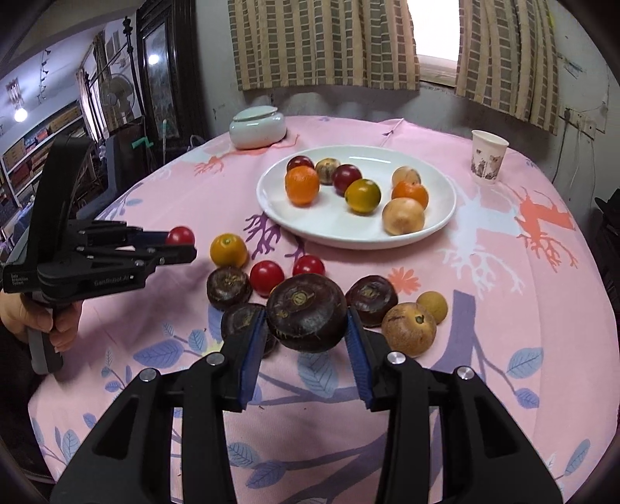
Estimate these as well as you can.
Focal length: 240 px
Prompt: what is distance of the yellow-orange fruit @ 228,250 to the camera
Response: 21.2 centimeters

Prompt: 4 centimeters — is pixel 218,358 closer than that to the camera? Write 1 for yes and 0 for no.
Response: 0

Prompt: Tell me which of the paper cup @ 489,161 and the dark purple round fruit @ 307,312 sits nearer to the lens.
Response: The dark purple round fruit

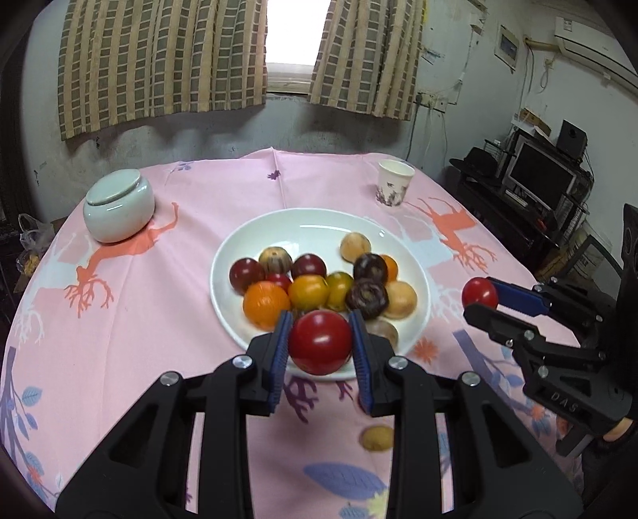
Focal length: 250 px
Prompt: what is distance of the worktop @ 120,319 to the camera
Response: 20.2 centimeters

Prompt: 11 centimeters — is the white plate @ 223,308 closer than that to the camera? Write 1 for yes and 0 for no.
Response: 0

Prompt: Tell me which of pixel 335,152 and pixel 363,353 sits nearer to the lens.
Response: Pixel 363,353

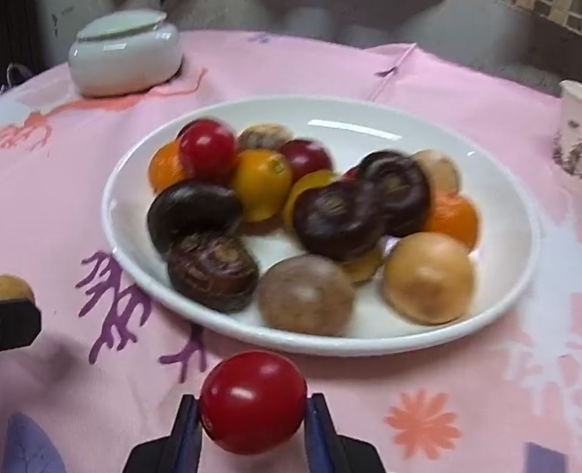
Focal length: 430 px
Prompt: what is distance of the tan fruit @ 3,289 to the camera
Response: 12.5 centimeters

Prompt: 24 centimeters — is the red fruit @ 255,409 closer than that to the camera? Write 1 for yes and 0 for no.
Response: 1

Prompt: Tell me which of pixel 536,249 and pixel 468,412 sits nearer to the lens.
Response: Pixel 468,412

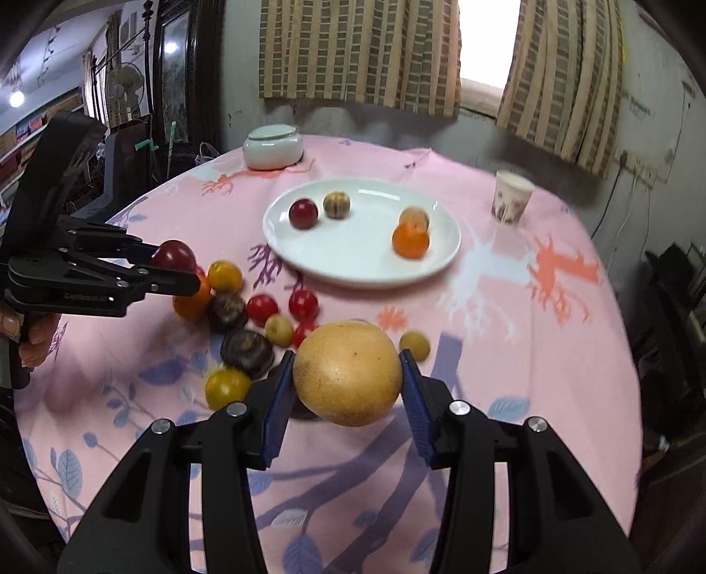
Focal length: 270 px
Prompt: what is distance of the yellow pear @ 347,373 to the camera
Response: 9.3 centimeters

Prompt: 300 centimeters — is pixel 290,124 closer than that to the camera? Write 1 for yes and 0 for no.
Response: 1

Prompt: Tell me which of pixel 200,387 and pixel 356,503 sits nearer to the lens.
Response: Pixel 356,503

